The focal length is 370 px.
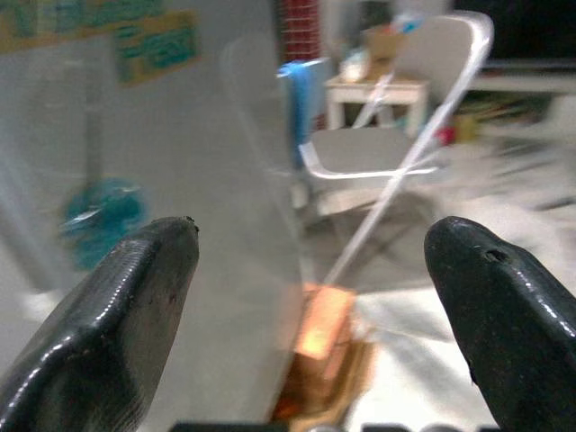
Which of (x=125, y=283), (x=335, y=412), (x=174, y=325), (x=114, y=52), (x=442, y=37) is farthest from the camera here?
(x=442, y=37)

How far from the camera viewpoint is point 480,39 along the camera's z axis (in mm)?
820

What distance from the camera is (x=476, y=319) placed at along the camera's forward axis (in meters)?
0.078

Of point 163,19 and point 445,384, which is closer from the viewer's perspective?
point 163,19

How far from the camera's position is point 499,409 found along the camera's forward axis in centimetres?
7.0

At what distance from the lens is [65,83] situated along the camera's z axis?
234mm

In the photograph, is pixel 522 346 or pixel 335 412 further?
pixel 335 412

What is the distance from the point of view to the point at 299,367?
78.8cm

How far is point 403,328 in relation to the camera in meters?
0.984

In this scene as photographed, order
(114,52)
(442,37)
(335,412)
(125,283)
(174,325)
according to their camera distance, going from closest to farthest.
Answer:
(125,283) → (174,325) → (114,52) → (335,412) → (442,37)

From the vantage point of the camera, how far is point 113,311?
0.060m

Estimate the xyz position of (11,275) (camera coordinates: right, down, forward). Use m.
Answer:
(-0.175, 0.038, 0.227)

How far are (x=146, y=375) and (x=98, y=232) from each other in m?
0.226

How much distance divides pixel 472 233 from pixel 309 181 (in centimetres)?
90.3

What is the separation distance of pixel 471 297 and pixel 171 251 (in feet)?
0.220

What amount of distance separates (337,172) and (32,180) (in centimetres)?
77.5

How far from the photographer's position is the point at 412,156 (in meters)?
0.891

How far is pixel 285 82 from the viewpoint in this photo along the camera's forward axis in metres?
1.007

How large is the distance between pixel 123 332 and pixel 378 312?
3.404 feet

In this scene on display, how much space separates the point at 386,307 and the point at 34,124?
98.3cm

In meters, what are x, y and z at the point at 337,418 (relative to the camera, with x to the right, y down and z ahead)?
(0.101, 0.438, 0.780)

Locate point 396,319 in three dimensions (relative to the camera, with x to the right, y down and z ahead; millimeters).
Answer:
(293, 287, 1007)

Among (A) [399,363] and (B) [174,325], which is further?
(A) [399,363]
